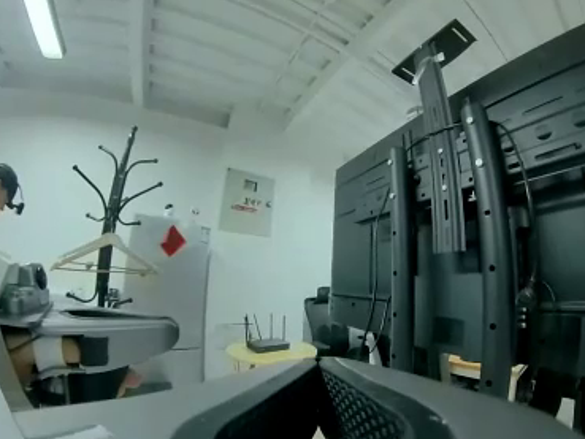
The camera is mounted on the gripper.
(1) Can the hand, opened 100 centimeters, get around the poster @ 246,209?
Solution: Yes
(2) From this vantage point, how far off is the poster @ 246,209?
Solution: About 209 centimeters
